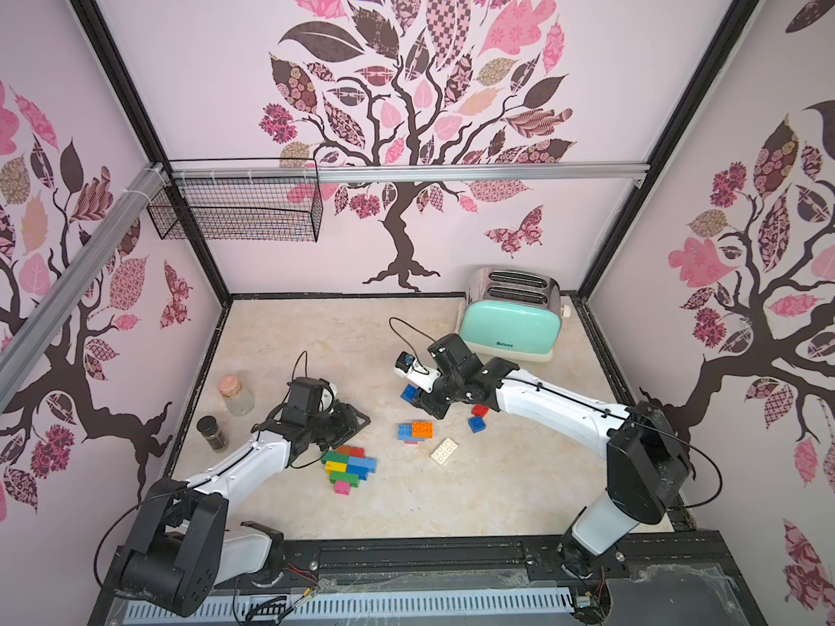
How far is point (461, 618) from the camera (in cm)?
70.0
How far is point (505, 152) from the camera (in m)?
0.94
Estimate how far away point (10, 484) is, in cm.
56.4
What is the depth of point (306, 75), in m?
0.80
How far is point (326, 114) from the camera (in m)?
0.85
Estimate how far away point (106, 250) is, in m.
0.71
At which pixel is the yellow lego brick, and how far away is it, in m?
(330, 467), 0.853 m
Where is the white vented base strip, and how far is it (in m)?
(308, 606), 0.708 m
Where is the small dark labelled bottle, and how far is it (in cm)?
(207, 425), 83.8 cm
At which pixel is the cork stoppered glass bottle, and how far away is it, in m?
(238, 399), 0.917 m
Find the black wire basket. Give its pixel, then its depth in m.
(198, 201), 0.967 m
